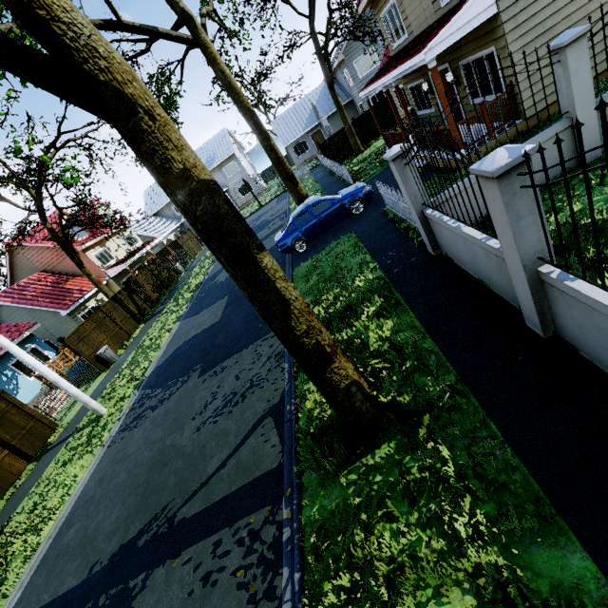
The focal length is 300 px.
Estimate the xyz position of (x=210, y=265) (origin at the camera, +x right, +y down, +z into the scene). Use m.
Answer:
(-7.15, -2.94, 23.23)

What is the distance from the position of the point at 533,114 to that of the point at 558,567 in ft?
35.9

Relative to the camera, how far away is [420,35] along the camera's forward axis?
34.8ft

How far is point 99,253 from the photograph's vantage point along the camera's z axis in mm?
25906

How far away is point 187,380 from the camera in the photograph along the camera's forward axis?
31.6ft

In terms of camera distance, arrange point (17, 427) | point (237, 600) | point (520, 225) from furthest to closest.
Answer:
point (17, 427) > point (237, 600) > point (520, 225)

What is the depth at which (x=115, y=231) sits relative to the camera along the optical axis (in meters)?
28.5

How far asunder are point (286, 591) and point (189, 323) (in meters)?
12.4

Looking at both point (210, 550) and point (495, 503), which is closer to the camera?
point (495, 503)

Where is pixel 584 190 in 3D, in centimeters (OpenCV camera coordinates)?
(521, -211, 564)

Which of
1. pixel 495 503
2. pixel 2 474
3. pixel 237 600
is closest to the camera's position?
pixel 495 503

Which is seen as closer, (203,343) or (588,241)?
(588,241)

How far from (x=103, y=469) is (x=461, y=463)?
9.16m

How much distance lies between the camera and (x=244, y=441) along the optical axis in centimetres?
598

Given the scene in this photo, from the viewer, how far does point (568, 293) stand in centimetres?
316

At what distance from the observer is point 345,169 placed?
15.9m

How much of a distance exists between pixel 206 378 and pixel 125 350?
1089cm

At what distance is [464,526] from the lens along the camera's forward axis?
9.97ft

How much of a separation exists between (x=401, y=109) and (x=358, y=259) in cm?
1586

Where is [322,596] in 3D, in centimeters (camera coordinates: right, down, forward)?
(20, 322, 335)

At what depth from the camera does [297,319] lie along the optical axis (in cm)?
357

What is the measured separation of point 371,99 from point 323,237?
22.0 metres

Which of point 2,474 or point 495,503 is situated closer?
point 495,503
